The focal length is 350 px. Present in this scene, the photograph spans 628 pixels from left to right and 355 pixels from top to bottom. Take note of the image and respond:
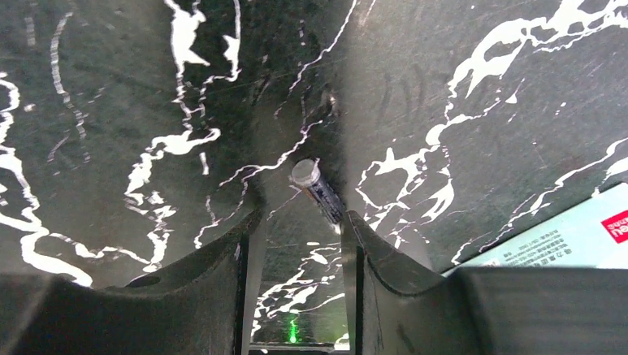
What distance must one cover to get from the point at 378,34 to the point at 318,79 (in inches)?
0.87

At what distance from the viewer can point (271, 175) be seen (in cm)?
13.8

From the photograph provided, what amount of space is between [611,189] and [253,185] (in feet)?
0.579

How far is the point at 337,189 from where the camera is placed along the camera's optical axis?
0.490 ft

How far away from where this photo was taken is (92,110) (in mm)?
108

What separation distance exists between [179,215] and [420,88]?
4.28 inches

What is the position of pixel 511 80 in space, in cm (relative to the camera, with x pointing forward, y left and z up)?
(11.7, -6.7, 3.3)

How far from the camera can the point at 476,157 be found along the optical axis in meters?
0.144

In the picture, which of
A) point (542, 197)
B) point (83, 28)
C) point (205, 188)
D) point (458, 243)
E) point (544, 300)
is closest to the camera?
point (544, 300)

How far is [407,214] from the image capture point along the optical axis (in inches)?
6.68

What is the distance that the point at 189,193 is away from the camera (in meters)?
0.141

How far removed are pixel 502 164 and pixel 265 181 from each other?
0.101m

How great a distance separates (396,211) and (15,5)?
0.490 feet

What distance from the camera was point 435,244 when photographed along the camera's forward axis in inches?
7.72

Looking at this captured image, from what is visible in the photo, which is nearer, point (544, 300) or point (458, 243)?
point (544, 300)

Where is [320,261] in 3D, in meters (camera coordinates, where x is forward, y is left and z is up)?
(0.195, -0.004, -0.046)

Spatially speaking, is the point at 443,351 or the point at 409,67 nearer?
the point at 443,351

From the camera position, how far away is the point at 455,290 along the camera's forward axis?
36 mm

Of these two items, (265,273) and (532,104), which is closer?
(532,104)

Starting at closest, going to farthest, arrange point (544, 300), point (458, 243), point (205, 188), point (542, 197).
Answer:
point (544, 300), point (205, 188), point (542, 197), point (458, 243)

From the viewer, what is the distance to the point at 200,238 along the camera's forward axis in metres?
0.164

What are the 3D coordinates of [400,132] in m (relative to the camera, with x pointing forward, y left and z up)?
(0.129, -0.032, 0.017)

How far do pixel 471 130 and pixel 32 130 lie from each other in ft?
0.490
